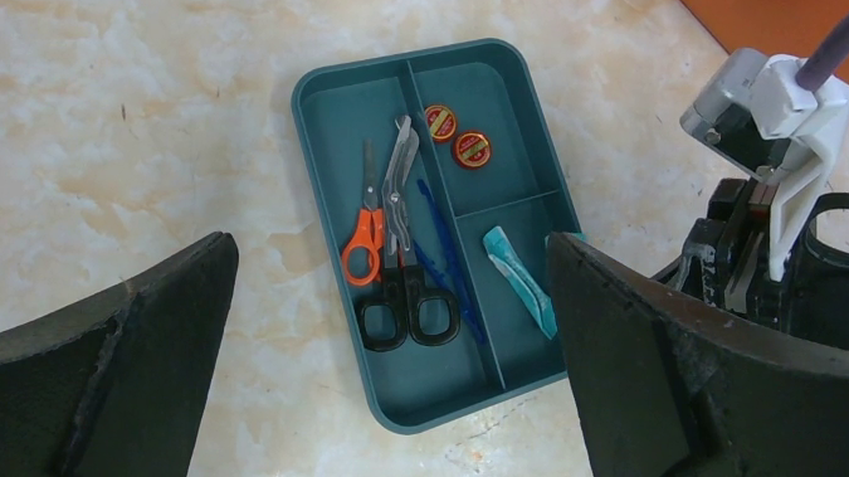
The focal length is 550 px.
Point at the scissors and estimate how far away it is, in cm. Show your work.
Location: (366, 239)
Endpoints: (356, 284), (374, 170)
Size in the image = sqrt((374 - 356)^2 + (284 - 170)^2) = 115 px
Actual size: about 7.2 cm
Distance = focal length * actual size / size in the image = 550 * 7.2 / 115 = 34.4 cm
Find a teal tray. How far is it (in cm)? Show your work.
Location: (429, 384)
Endpoints: (406, 53), (495, 401)
Size in the image = sqrt((495 - 406)^2 + (401 - 53)^2) = 359 px
Actual size: about 21.7 cm
Distance = focal length * actual size / size in the image = 550 * 21.7 / 359 = 33.2 cm
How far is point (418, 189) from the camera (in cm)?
35.1
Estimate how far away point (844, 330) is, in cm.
19.8
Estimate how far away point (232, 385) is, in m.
0.305
